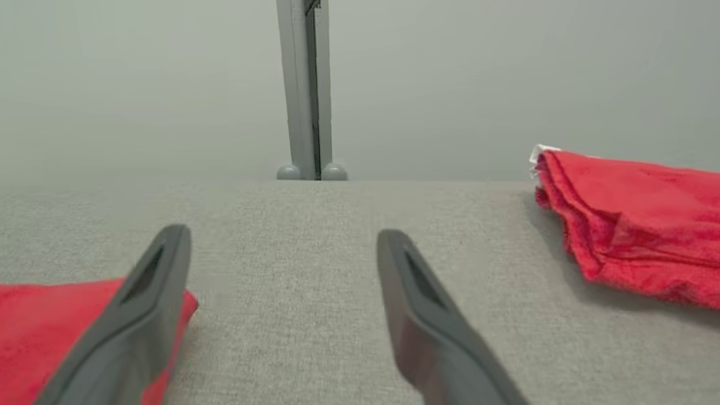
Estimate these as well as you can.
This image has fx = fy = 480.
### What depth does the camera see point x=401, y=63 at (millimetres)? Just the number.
668

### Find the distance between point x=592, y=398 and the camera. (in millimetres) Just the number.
234

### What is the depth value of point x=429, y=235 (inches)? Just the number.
13.9

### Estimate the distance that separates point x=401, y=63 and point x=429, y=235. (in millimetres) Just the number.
380

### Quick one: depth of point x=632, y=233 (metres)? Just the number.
0.280

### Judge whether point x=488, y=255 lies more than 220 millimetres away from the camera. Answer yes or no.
yes

